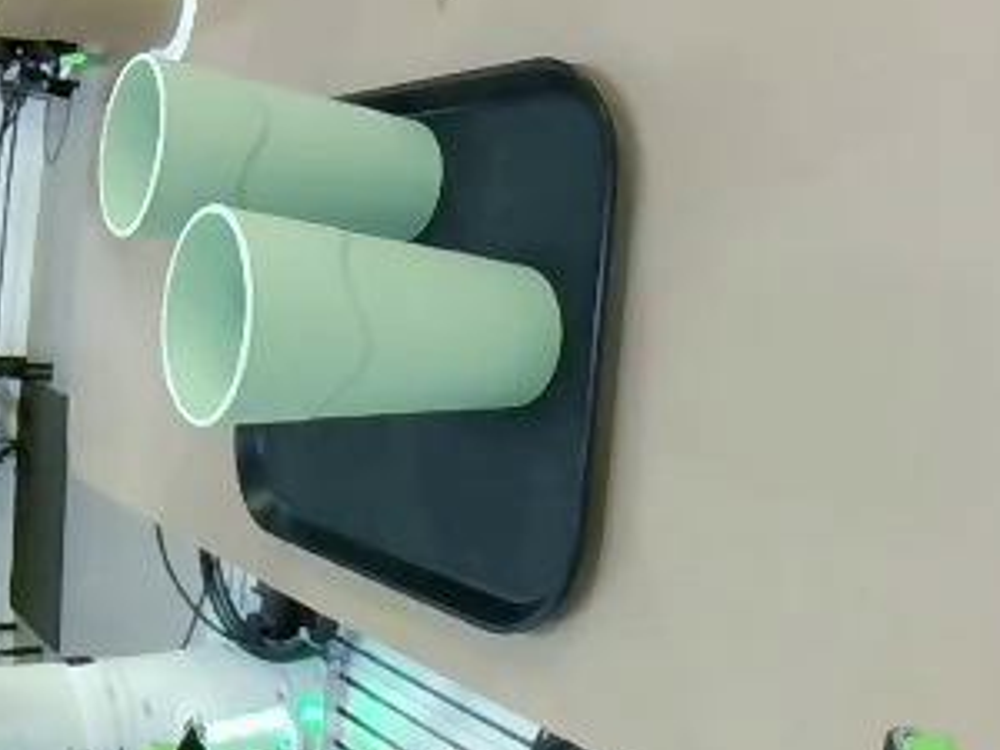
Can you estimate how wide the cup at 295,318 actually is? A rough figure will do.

7 cm.

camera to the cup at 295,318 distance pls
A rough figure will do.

44 cm.

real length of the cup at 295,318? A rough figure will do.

17 cm.

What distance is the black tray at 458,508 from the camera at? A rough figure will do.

60 cm.

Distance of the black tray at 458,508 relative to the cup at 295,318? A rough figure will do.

18 cm.

